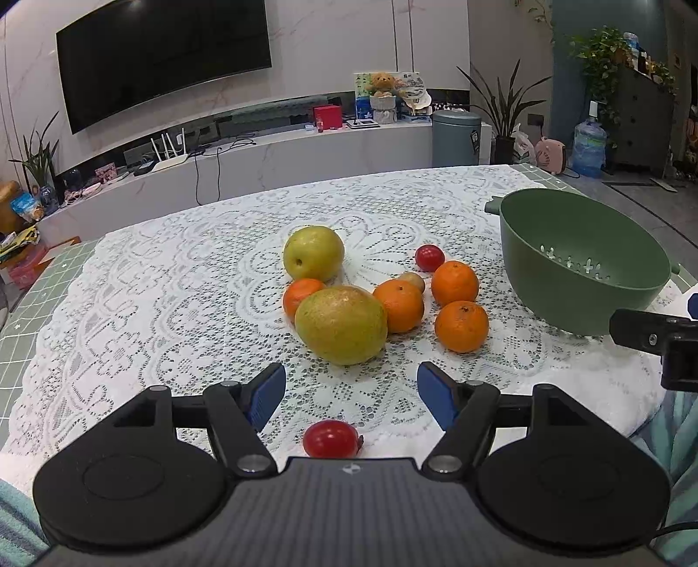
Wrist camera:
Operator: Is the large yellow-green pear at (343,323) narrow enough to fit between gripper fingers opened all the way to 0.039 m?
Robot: Nope
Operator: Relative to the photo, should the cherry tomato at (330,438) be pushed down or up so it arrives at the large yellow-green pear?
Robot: Up
